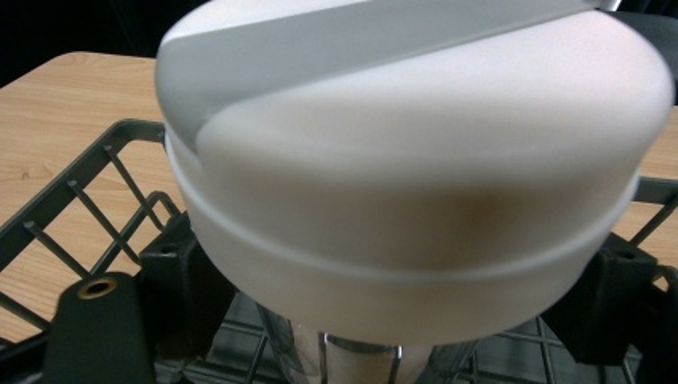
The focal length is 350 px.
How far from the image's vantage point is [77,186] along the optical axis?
0.410ft

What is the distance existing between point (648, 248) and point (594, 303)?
20.5 centimetres

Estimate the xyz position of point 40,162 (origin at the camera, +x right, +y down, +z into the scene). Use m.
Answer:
(-0.247, -0.025, 0.287)

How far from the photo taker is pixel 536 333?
162mm

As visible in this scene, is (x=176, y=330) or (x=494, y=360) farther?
(x=494, y=360)

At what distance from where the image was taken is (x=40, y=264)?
218 mm

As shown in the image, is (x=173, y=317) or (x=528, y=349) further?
(x=528, y=349)

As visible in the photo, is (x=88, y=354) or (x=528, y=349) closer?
(x=88, y=354)

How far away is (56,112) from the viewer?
338 millimetres

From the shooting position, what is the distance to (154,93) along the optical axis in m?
0.358

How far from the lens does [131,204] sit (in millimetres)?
253

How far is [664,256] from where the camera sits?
21.1 centimetres

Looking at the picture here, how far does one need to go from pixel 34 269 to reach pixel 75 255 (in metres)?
0.023

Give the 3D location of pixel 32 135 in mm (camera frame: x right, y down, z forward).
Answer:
(-277, -53, 313)

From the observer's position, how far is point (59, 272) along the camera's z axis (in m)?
0.214

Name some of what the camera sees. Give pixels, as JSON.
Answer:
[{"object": "white jar", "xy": [414, 160]}]
